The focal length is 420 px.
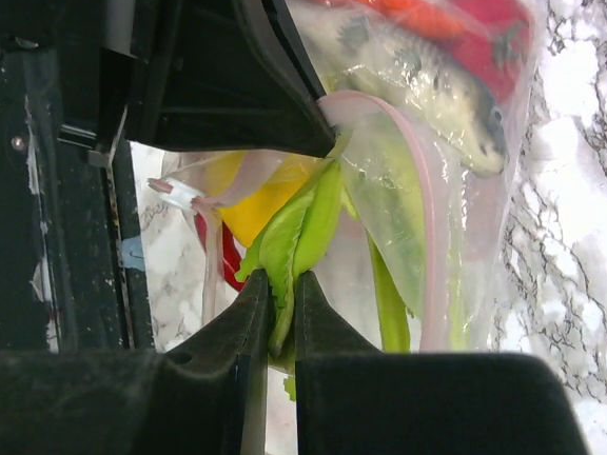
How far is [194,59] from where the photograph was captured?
0.444 feet

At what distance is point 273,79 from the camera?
5.66 inches

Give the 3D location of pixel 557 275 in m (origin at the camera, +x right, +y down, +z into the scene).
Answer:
(0.190, 0.036, 0.305)

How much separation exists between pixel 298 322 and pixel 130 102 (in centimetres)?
9.3

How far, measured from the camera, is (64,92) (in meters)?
0.12

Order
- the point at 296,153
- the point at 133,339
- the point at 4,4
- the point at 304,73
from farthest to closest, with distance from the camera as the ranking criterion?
the point at 133,339 > the point at 296,153 > the point at 304,73 > the point at 4,4

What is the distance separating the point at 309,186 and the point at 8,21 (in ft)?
0.34

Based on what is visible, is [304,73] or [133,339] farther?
[133,339]

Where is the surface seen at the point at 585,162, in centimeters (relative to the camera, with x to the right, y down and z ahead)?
(21.0, -4.8, 30.4)

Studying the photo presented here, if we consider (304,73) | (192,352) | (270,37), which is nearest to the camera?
(192,352)

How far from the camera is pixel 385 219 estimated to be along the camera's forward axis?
169mm

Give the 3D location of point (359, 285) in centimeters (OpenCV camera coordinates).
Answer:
(4.4, 4.6, 32.8)

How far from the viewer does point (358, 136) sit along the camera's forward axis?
0.558 feet

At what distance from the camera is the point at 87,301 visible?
36.5 centimetres

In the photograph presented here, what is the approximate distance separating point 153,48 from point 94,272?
0.988ft

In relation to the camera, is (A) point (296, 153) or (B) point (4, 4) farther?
(A) point (296, 153)

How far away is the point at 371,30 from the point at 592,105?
7.60 inches

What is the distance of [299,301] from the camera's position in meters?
0.11

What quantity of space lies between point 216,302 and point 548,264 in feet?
0.86

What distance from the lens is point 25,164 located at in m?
0.37

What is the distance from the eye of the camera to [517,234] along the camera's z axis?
0.31 metres

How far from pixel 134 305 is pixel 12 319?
0.12 m

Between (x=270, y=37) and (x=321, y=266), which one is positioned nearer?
(x=270, y=37)
